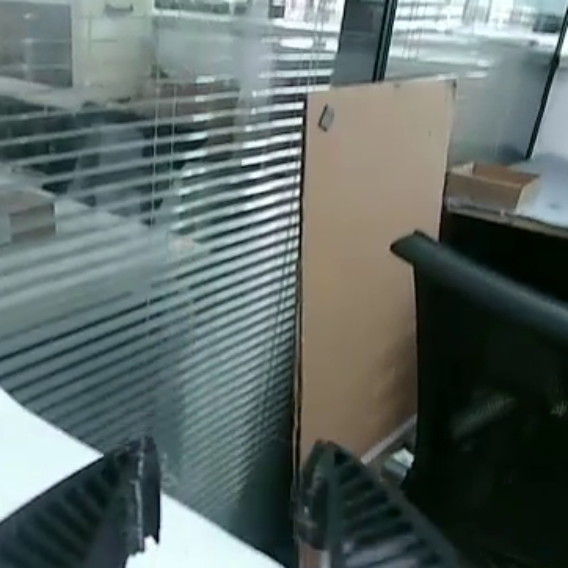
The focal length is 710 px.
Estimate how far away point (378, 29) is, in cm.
115.6
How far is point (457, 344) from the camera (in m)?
0.583
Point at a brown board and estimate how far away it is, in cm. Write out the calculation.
Location: (375, 138)
Edge pixels: (367, 450), (380, 83)
Size in pixels = √((380 − 367)² + (450 − 83)²) = 367 px
True size ≈ 66.5 cm
Depth = focal length × true size / size in pixels = 710 × 66.5 / 367 = 128.7 cm
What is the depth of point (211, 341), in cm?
108.1
